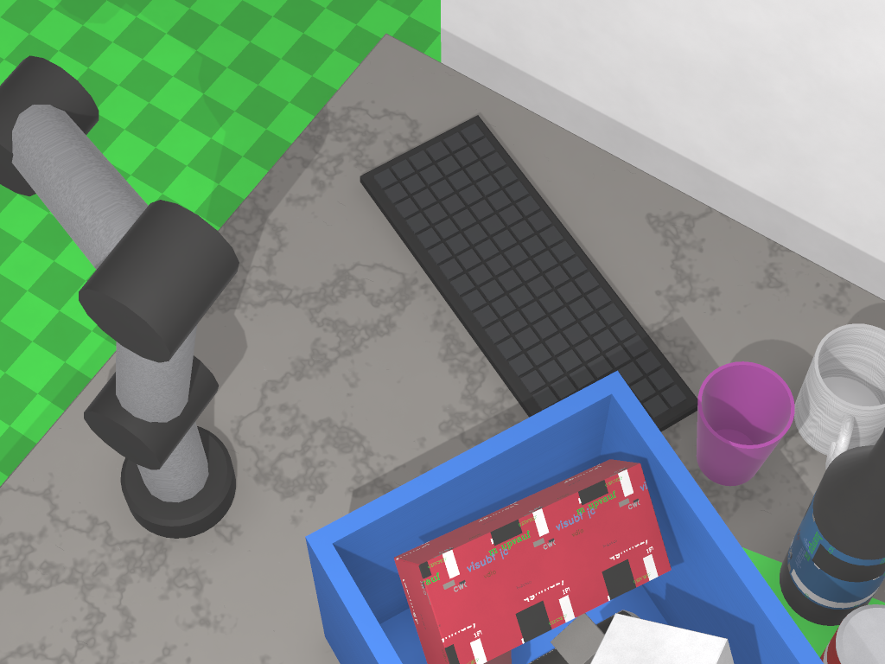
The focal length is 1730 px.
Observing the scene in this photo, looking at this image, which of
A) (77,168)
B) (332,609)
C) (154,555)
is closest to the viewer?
(77,168)

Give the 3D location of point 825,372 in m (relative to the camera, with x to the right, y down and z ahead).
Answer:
(0.332, 0.035, 1.504)

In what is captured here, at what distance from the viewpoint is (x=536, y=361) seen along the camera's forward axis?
150.9 centimetres

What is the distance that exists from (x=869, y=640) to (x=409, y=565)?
36.0cm

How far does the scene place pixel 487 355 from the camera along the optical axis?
1.52 meters

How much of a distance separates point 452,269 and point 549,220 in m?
0.10

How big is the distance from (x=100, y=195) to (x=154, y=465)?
0.25m

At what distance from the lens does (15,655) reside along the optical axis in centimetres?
140.3

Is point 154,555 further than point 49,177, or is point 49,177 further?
point 154,555

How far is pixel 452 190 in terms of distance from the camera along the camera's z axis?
5.227 feet

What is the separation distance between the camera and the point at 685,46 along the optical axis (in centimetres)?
163.2

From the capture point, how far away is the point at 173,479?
1.39m

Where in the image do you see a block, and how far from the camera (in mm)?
(579,641), 1213 mm

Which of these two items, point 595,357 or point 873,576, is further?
point 595,357

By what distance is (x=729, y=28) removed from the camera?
5.168ft

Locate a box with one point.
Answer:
(533,565)

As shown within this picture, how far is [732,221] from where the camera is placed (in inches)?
62.86

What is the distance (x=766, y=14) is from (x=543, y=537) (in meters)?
0.58

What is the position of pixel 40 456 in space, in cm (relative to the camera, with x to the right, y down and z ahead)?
(-34.5, 10.7, 148.7)
